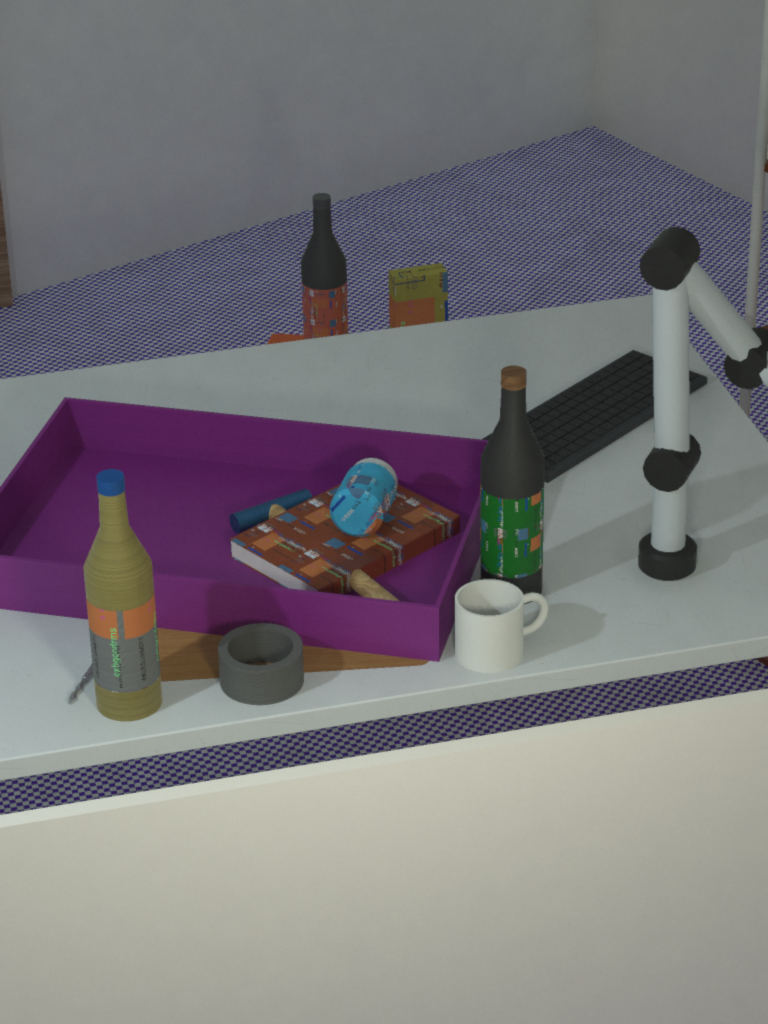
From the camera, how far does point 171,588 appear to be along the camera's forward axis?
2.987 meters

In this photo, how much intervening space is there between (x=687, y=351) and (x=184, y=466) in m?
0.746

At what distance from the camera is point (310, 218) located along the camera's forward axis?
19.012 feet

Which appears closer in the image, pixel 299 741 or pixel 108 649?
pixel 108 649

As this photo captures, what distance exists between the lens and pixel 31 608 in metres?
3.051

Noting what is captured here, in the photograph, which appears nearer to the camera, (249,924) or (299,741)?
(249,924)

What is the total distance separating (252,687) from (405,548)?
34.7cm

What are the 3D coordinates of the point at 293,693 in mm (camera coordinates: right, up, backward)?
(-104, -209, -2894)

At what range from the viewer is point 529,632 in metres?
2.967

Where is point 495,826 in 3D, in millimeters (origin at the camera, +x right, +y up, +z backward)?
(117, -331, -2649)

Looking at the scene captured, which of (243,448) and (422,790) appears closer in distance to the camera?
(422,790)

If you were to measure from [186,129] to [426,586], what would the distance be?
267.6 cm

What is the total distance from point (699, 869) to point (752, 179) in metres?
3.294

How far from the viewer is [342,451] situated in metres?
3.302

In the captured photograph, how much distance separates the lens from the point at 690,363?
3580 millimetres

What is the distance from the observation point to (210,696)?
2898mm

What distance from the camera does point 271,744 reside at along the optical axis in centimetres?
405.3
